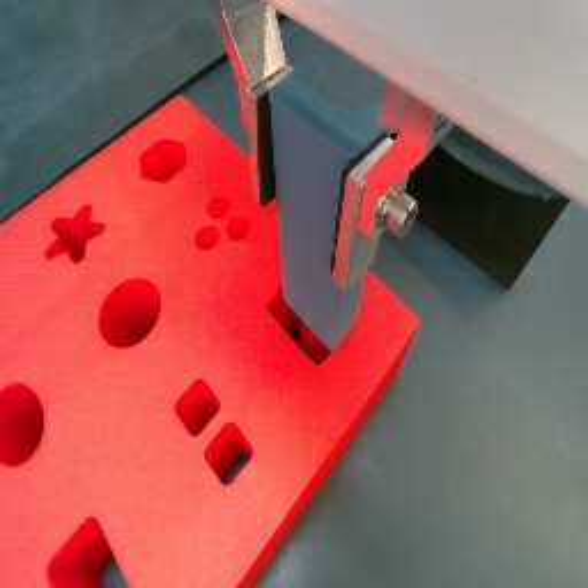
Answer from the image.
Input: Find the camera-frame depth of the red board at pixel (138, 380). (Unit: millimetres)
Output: 190 millimetres
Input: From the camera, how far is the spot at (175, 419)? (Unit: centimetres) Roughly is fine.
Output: 18 centimetres
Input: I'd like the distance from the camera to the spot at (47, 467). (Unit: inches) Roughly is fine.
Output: 7 inches
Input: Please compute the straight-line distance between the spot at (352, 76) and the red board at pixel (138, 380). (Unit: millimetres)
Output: 315 millimetres
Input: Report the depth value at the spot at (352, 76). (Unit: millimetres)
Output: 376 millimetres
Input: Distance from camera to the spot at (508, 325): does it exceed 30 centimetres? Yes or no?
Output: No
